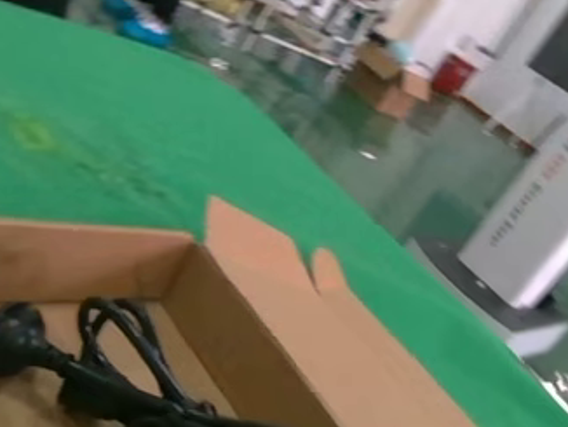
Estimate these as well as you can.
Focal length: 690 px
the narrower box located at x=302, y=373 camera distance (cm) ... 39
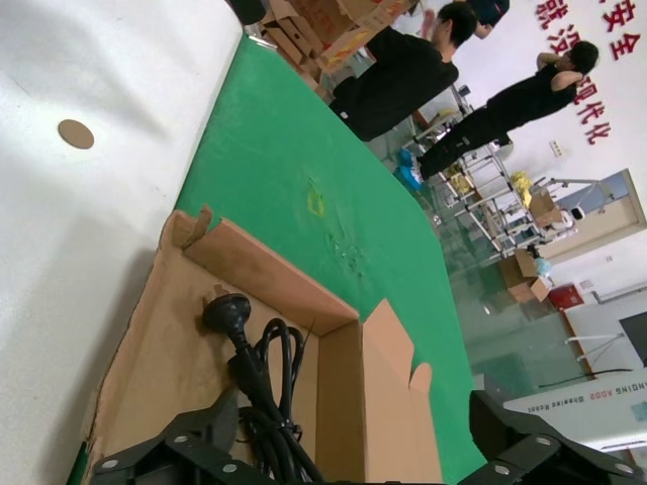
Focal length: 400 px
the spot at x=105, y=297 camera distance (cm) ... 26
